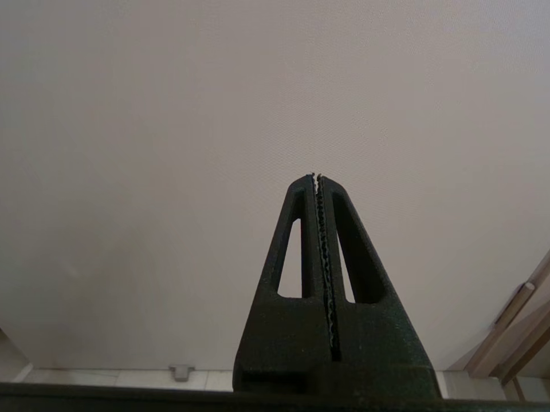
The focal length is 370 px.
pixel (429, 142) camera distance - 13.5 inches
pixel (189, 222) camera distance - 17.8 inches
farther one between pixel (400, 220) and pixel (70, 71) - Pixel (400, 220)
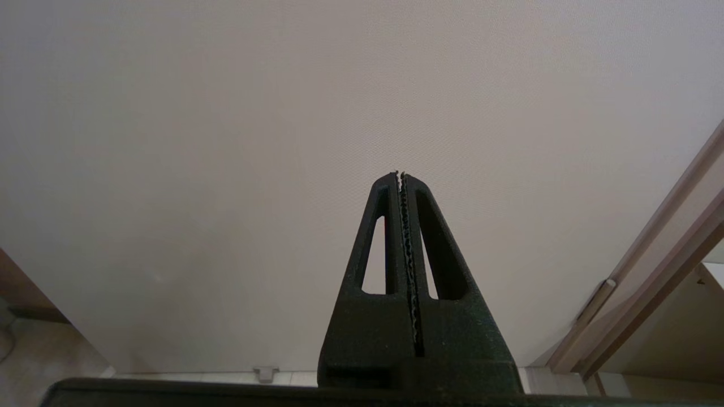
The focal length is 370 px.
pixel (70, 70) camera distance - 13.0 inches
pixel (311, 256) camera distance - 19.5 inches
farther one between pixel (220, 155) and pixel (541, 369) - Pixel (541, 369)
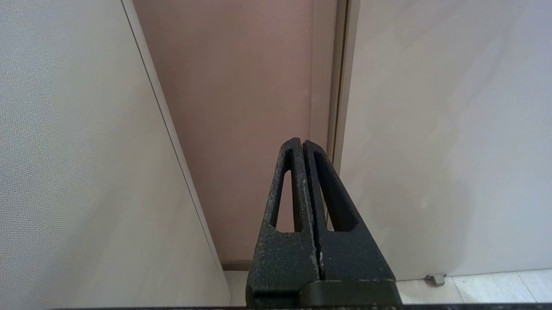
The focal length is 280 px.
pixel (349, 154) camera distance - 20.8 inches
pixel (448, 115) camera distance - 18.8 inches
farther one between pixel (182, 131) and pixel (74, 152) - Pixel (182, 131)
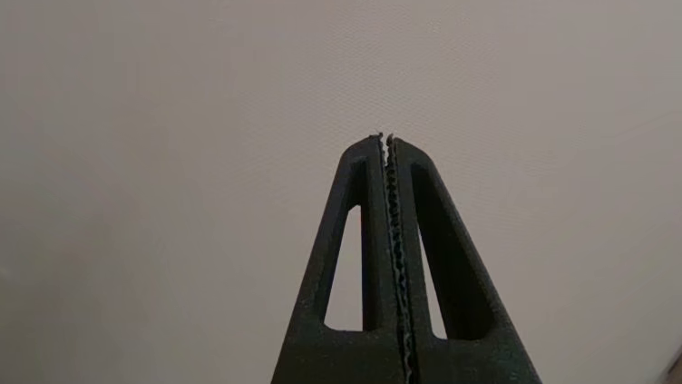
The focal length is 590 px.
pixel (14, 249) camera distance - 22.7 inches
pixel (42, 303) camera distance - 24.8 inches
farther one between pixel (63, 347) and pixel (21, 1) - Pixel (63, 347)
